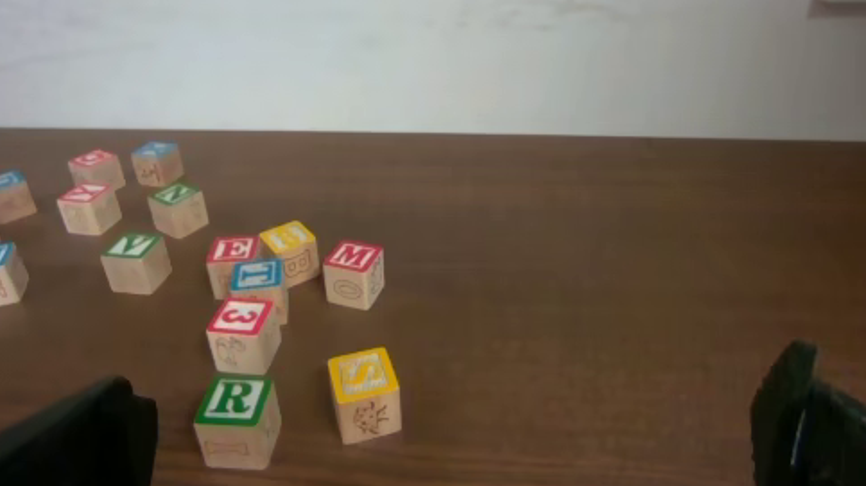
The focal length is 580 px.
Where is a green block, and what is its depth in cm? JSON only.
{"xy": [235, 400], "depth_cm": 27.5}
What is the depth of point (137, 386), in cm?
8.9
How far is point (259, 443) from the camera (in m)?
0.268
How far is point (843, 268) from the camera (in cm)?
40.9
